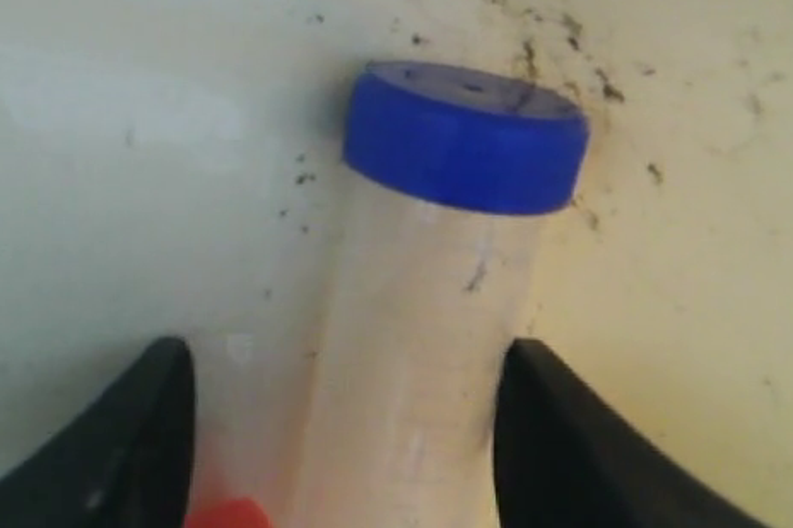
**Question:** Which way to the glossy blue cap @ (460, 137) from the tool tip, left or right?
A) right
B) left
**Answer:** A

